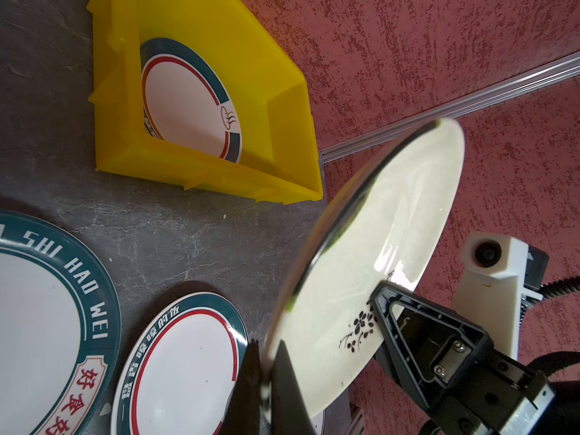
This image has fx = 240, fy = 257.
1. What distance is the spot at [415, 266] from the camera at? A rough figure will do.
18 cm from the camera.
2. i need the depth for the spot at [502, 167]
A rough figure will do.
It's roughly 66 cm from the lens.
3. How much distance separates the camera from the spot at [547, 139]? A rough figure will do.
The spot at [547, 139] sits about 63 cm away.
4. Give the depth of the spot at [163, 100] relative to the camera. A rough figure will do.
29 cm, roughly.
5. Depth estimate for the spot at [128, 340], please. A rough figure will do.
Roughly 22 cm from the viewpoint.
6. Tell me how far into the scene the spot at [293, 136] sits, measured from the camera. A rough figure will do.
Roughly 50 cm.
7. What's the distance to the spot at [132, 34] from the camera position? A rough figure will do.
Estimated at 18 cm.
